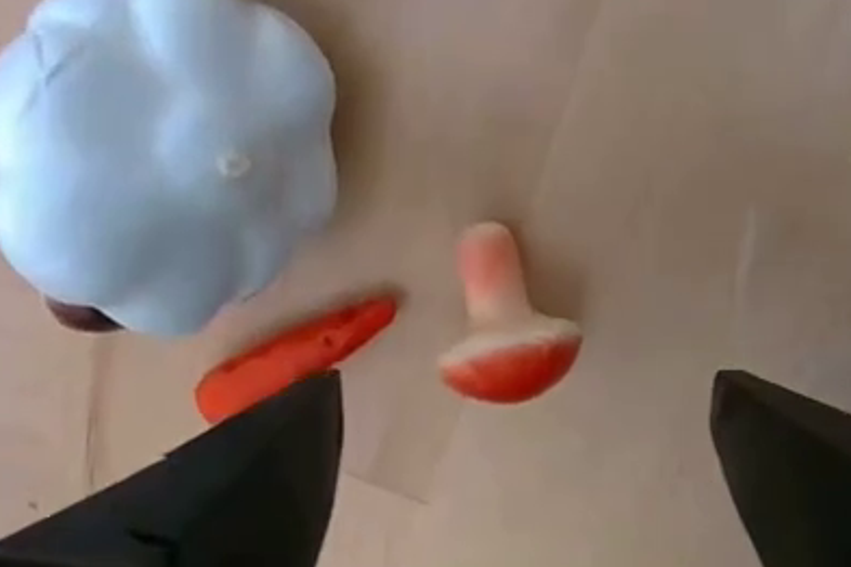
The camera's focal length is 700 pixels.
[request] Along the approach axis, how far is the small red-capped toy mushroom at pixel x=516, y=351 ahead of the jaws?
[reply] Approximately 0.9 inches.
